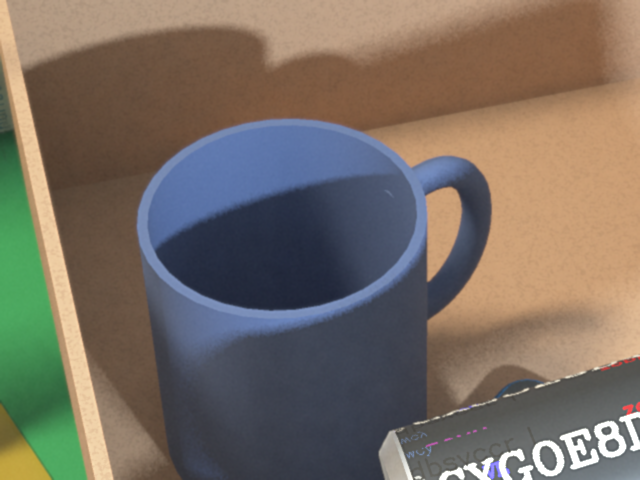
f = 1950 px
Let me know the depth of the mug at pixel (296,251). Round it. Approx. 63 cm
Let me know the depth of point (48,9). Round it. Approx. 66 cm
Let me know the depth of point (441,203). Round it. Approx. 70 cm
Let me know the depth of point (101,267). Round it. Approx. 68 cm
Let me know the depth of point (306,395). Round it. Approx. 56 cm
